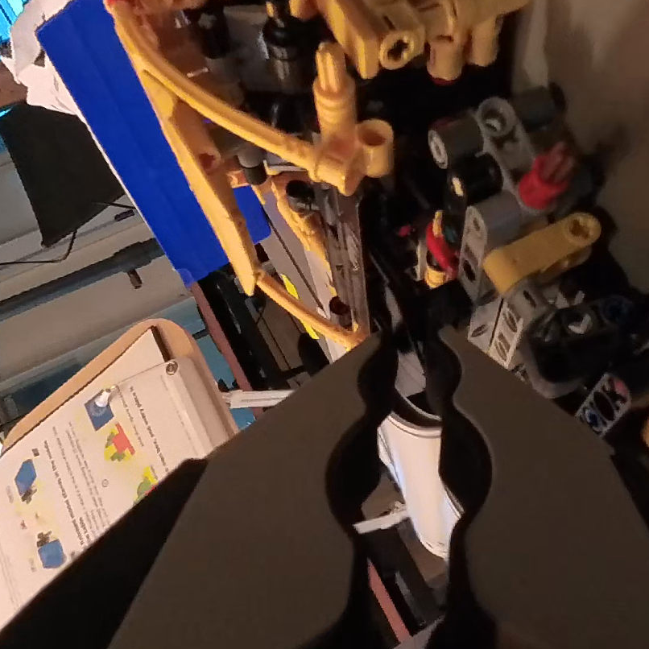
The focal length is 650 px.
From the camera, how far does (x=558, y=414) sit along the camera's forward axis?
3.88 inches

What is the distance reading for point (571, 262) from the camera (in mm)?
130

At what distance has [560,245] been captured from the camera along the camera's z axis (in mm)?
127

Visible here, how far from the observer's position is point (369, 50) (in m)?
0.120
